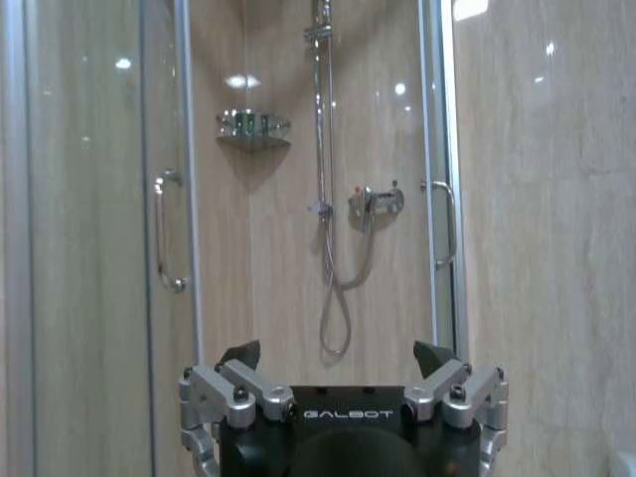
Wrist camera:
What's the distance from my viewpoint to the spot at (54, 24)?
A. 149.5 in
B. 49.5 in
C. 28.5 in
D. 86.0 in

C

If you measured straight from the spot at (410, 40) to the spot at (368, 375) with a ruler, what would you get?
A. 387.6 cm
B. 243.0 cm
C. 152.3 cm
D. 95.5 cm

D

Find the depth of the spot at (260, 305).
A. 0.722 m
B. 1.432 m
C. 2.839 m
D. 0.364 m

B

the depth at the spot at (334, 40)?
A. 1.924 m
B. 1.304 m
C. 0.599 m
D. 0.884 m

B

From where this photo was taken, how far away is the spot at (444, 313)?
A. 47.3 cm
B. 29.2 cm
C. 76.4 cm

C

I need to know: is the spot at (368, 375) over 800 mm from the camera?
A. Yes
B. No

A

